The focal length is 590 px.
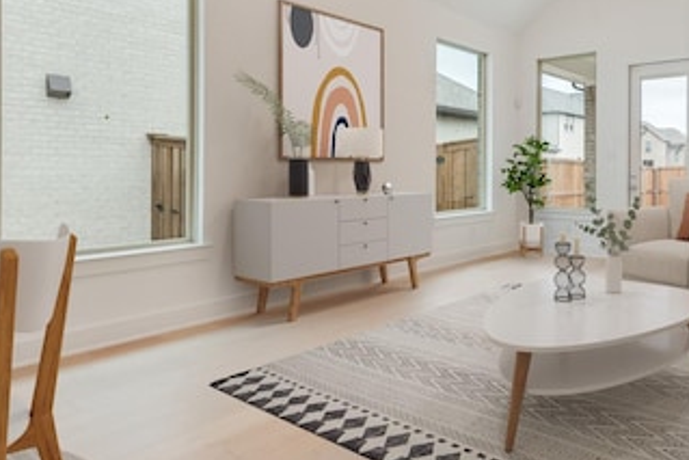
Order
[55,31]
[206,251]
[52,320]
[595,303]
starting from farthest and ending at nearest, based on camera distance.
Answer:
1. [206,251]
2. [55,31]
3. [595,303]
4. [52,320]

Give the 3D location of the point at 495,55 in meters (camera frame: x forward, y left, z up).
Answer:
(6.48, -1.77, 2.04)

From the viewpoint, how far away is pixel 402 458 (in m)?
2.18

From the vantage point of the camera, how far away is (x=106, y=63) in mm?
3738

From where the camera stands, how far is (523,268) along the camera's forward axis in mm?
5830

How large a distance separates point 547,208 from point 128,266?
4834 millimetres

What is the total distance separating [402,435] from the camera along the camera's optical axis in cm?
236

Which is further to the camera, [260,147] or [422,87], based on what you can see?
[422,87]

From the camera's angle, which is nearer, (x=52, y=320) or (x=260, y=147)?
(x=52, y=320)

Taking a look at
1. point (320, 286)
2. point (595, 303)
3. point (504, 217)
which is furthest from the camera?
point (504, 217)

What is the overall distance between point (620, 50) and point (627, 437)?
16.1 feet

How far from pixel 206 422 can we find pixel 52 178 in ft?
5.88

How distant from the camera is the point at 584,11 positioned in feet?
20.0

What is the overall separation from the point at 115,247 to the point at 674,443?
3181mm

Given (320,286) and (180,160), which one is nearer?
(180,160)

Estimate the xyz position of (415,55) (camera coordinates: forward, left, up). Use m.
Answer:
(5.55, -0.71, 1.71)

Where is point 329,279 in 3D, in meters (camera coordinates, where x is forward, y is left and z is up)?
(4.96, 0.08, -0.38)

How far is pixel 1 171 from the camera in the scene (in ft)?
11.0

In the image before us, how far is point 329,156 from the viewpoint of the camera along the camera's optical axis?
4.76m

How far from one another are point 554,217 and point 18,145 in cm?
540

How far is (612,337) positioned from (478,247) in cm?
445

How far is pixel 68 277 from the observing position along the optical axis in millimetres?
1604

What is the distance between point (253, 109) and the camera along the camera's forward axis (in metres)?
4.29
